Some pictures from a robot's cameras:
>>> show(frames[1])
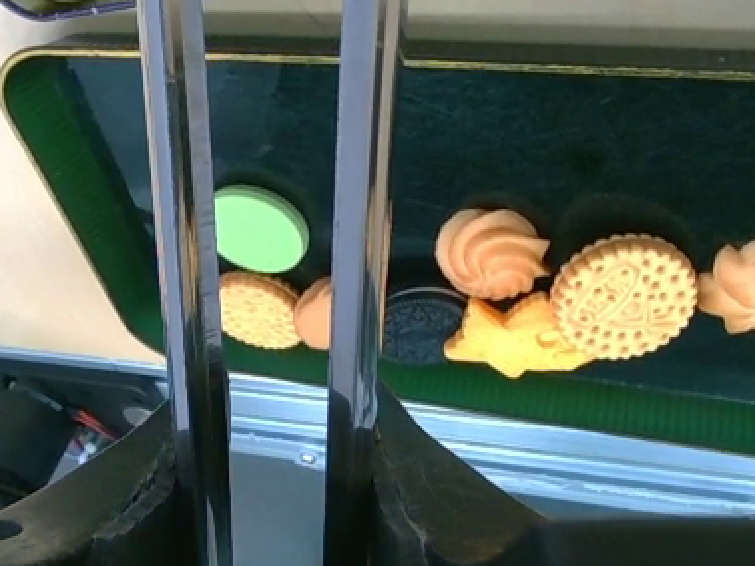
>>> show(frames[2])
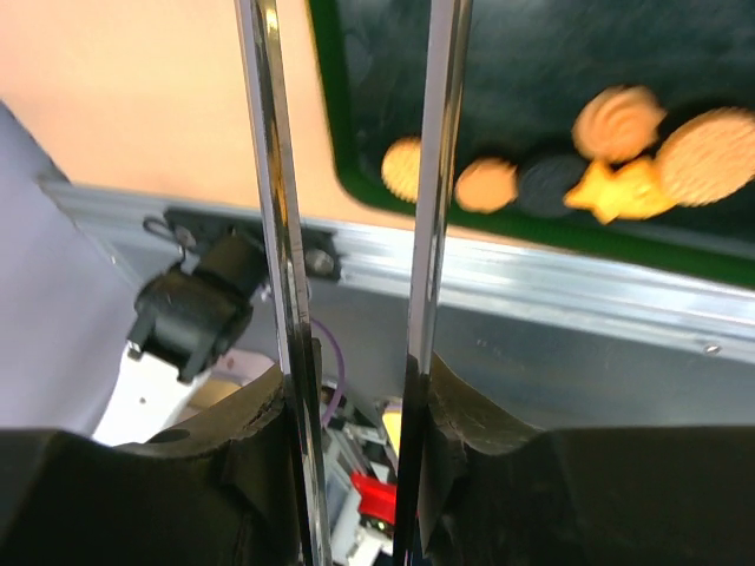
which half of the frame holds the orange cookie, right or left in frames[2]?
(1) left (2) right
(2)
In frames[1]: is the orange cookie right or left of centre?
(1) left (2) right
(2)
